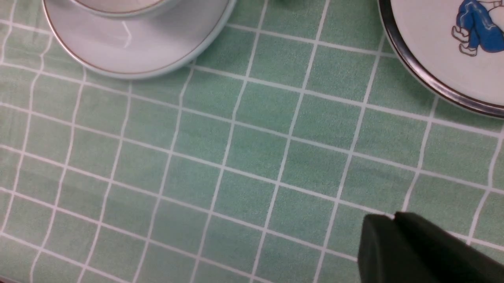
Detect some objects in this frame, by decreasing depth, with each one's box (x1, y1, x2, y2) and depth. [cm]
white saucer: [43, 0, 236, 79]; 29.6 cm
green checkered tablecloth: [0, 0, 504, 283]; 28.6 cm
white saucer: [379, 0, 504, 118]; 25.7 cm

